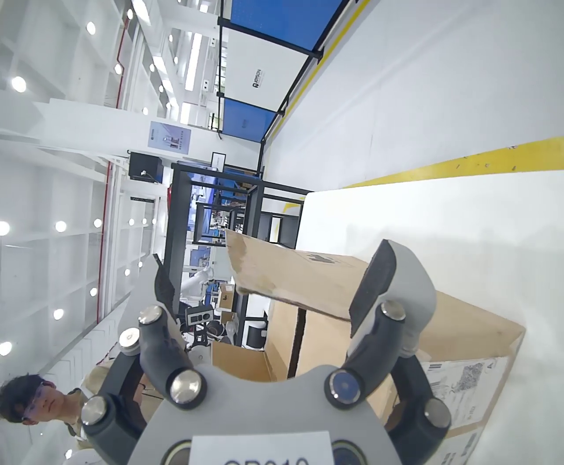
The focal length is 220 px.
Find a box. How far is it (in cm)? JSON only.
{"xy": [457, 373], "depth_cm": 14.5}
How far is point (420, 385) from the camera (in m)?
0.07
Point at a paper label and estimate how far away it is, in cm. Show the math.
Position in the image: (304, 448)
Edges: (191, 448), (331, 448)
Size in pixels = 331 - 191 = 140 px
Real size ~ 3.3 cm
Depth = focal length * real size / size in pixels = 220 * 3.3 / 140 = 5.2 cm
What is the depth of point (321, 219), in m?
0.59
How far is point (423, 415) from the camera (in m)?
0.06
